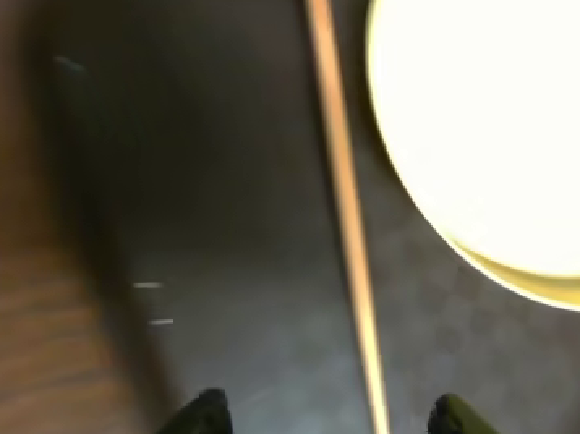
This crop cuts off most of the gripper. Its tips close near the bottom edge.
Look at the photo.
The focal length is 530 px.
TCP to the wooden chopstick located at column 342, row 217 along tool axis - 11.5 centimetres
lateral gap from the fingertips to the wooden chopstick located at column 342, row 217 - Right: 0.4 centimetres
